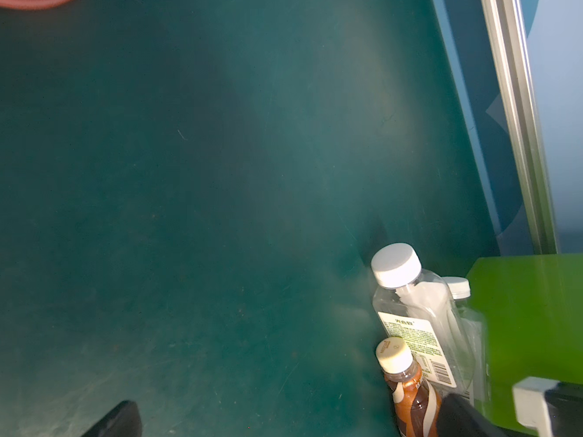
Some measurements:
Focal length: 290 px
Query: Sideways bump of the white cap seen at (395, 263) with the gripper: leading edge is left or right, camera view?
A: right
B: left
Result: A
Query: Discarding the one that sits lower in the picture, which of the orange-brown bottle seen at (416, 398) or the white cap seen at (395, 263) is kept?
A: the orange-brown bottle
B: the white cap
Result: B
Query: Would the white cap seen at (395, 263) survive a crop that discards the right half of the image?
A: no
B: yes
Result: A
